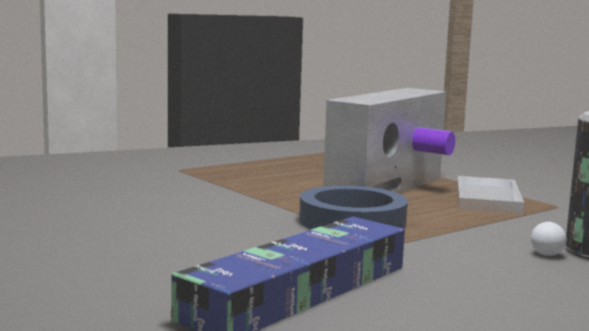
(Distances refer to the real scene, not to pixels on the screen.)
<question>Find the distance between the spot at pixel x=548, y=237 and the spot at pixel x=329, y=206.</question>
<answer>19 centimeters</answer>
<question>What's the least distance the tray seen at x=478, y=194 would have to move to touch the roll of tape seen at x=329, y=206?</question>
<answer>8 centimeters</answer>
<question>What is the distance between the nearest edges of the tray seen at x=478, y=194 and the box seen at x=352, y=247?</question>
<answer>20 centimeters</answer>
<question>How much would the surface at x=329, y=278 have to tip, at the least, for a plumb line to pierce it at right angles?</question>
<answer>90°</answer>
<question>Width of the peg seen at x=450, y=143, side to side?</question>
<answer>3 centimeters</answer>
